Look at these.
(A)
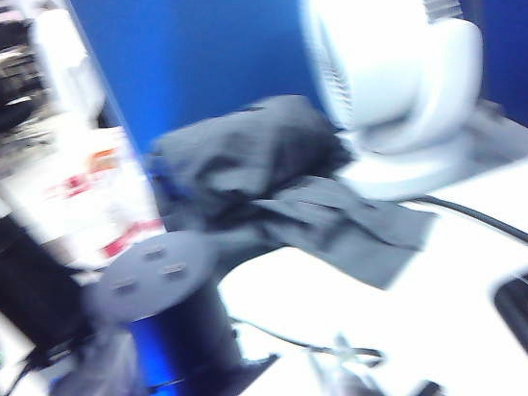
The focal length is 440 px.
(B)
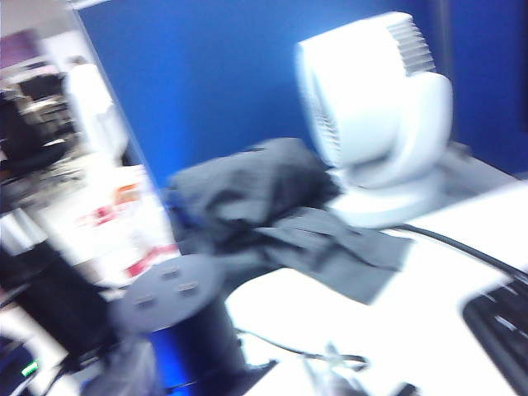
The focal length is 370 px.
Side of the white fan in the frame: right.
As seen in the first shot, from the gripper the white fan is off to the right.
